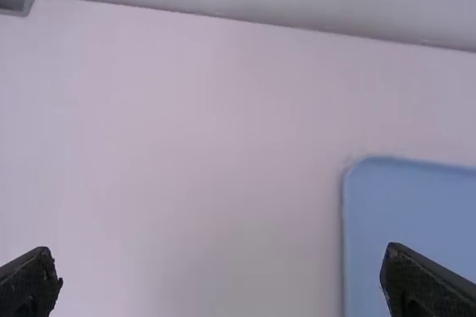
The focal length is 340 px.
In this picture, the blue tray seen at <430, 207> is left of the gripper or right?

Right, I think.

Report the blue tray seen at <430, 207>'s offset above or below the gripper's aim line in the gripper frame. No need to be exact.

The gripper should go 4 in down.

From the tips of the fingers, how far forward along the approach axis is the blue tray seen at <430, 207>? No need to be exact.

Still 7 in.

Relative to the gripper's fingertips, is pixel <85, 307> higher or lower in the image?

In the image, pixel <85, 307> appears lower than the gripper's fingertips.

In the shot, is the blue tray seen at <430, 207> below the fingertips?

No.

